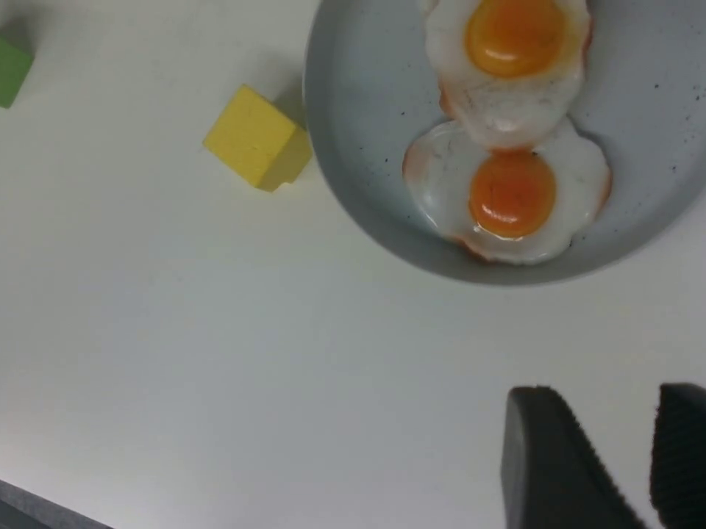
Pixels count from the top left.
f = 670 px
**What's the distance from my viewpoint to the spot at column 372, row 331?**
12.8 inches.

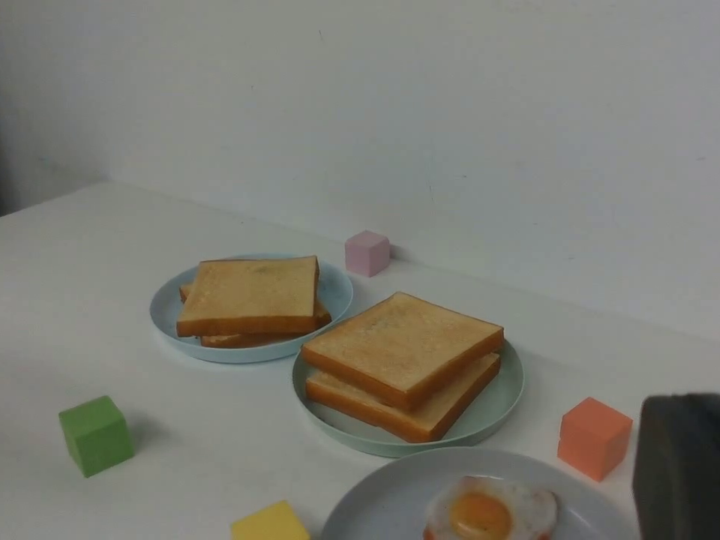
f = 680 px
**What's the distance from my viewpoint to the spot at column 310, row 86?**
29.5 inches.

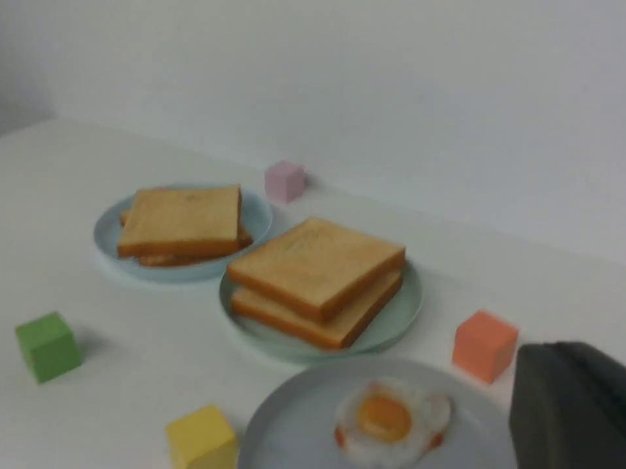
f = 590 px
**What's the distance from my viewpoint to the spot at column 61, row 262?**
24.4 inches.

